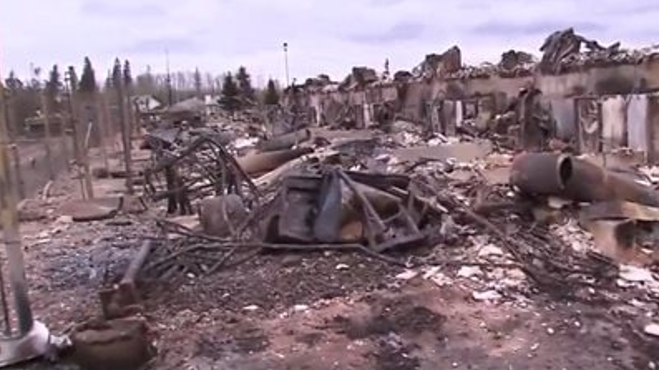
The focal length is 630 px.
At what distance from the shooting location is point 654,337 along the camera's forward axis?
389cm

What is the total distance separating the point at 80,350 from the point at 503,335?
2544 mm

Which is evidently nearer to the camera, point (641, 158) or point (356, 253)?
point (356, 253)

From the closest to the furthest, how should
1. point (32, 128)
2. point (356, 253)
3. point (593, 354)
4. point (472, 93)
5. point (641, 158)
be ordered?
1. point (593, 354)
2. point (356, 253)
3. point (641, 158)
4. point (32, 128)
5. point (472, 93)

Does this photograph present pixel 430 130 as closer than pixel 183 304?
No

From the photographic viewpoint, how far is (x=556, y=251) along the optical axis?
223 inches

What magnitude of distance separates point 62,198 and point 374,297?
711cm

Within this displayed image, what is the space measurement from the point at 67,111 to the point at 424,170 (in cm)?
654

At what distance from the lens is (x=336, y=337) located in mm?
4042

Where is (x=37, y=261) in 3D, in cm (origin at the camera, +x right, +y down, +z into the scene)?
(-278, 73, 617)

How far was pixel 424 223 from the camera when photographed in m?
6.28

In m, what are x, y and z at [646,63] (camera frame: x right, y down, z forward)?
(6.66, -2.55, 12.86)

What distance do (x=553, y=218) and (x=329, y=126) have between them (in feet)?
83.3

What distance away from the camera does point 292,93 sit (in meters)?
43.6

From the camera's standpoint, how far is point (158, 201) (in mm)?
9579

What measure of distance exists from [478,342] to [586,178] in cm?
330

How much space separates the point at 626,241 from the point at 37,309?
4980 millimetres

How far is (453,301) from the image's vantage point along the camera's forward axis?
4.62m

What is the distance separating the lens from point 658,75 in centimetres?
1262

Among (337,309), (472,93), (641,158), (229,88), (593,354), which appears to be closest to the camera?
(593,354)

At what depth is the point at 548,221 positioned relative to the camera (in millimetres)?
6473

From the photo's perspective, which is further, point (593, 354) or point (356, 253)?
point (356, 253)

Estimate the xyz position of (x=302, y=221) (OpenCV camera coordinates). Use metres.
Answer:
(-0.25, 0.35, 6.08)
